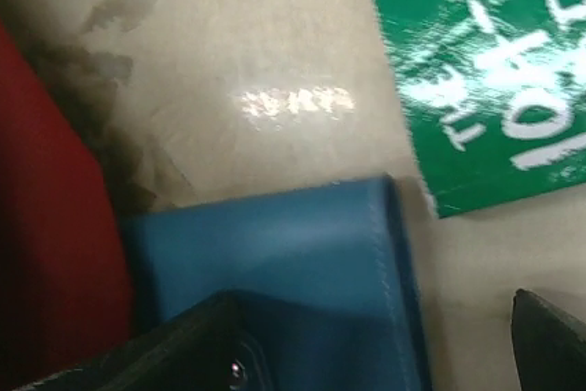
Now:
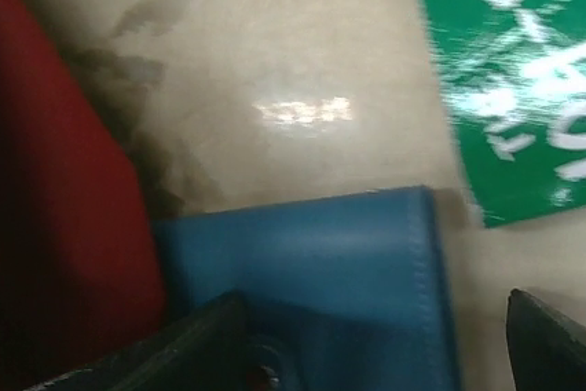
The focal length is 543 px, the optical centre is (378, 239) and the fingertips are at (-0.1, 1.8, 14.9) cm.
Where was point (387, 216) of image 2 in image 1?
[350, 207]
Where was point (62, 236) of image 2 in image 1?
[29, 232]
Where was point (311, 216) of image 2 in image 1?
[278, 209]
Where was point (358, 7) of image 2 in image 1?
[319, 0]
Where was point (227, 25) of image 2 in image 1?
[193, 20]
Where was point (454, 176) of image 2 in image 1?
[412, 167]
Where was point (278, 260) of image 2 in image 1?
[247, 254]
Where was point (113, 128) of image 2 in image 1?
[81, 125]
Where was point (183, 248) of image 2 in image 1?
[152, 244]
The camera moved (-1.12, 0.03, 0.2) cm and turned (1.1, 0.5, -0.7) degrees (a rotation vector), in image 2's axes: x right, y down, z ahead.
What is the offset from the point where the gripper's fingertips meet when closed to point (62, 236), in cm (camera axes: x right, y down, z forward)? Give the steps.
Same point in image 1: (29, 232)
Lens distortion: small
Without the rotation = (29, 232) rotated by (-1.1, -0.5, 0.7) degrees = (22, 238)
Parallax in x = 22 - 62 = -40 px
Pixels from centre = 22 - 378 = -356 px
Depth = (focal length * move right - pixels from centre * move ahead) / parallax = (543 * (-1.12) - (-356) * 0.2) / (-40) = (-608.16 - (-71.2)) / (-40) = -536.96 / (-40) = 13.4 cm
Right of the camera = (x - centre x) * depth / focal length = (62 - 378) * 13.4 / 543 = -7.8 cm
Down from the camera = (y - centre y) * depth / focal length = (236 - 239) * 13.4 / 543 = -0.1 cm
From the fingertips = (right, down, depth) - fingertips = (-7.8, -0.1, 13.4) - (-0.1, 1.8, 14.9) = (-7.7, -1.9, -1.5) cm
If I closed now, would that point be between the fingertips? no
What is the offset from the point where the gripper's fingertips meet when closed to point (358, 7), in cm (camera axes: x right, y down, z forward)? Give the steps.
Same point in image 1: (319, 0)
Lens distortion: small
Without the rotation = (319, 0) rotated by (-1.1, -0.5, 0.7) degrees = (318, 11)
Parallax in x = 318 - 358 = -40 px
Pixels from centre = 318 - 378 = -60 px
Depth = (focal length * move right - pixels from centre * move ahead) / parallax = (543 * (-1.12) - (-60) * 0.2) / (-40) = (-608.16 - (-12)) / (-40) = -596.16 / (-40) = 14.9 cm
Right of the camera = (x - centre x) * depth / focal length = (358 - 378) * 14.9 / 543 = -0.5 cm
Down from the camera = (y - centre y) * depth / focal length = (7 - 239) * 14.9 / 543 = -6.4 cm
From the fingertips = (right, down, depth) - fingertips = (-0.5, -6.4, 14.9) - (-0.1, 1.8, 14.9) = (-0.4, -8.2, 0.0) cm
If I closed now, would that point be between the fingertips? no
